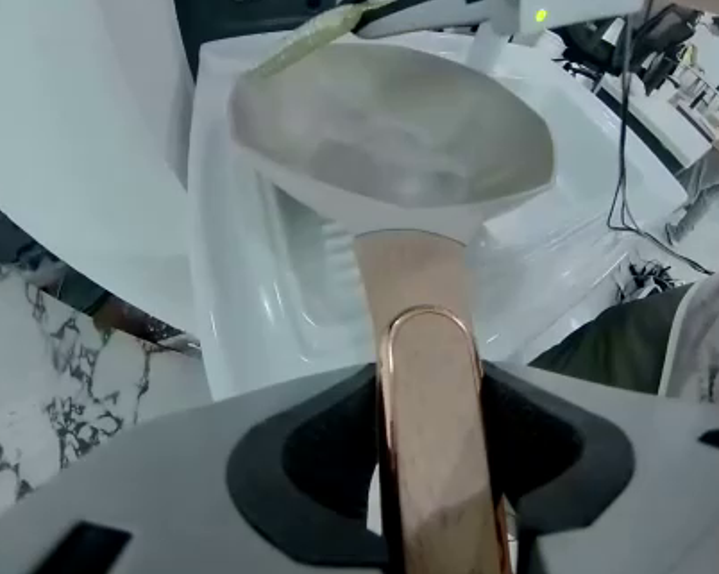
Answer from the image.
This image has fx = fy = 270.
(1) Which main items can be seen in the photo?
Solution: Pan, white basin, gripper, black cables
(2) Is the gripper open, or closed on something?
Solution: The gripper is closed around the pan's handle.
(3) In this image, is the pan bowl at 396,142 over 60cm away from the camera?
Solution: nope
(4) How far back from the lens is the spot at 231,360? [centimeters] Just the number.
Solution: 16.1
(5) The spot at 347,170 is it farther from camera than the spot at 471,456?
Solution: yep
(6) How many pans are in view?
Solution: One
